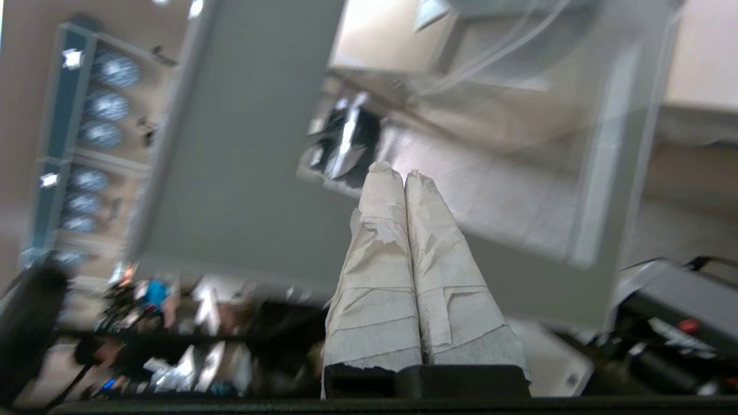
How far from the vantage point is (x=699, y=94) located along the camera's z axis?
405 millimetres

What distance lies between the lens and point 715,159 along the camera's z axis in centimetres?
77.2

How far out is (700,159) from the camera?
31.10 inches

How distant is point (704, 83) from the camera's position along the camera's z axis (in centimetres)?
40.4
